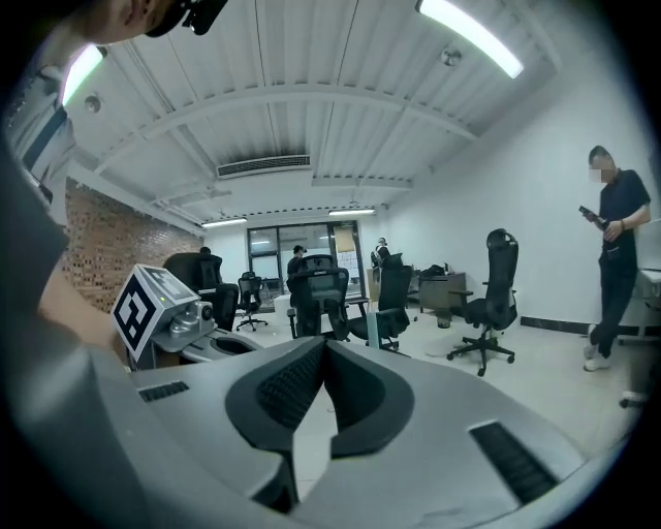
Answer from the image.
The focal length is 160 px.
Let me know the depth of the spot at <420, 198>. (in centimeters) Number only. 291.5
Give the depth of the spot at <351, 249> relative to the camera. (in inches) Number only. 180.9
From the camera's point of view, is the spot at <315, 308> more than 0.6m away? Yes
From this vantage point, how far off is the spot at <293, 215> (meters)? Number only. 4.273
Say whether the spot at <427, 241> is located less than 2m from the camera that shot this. No
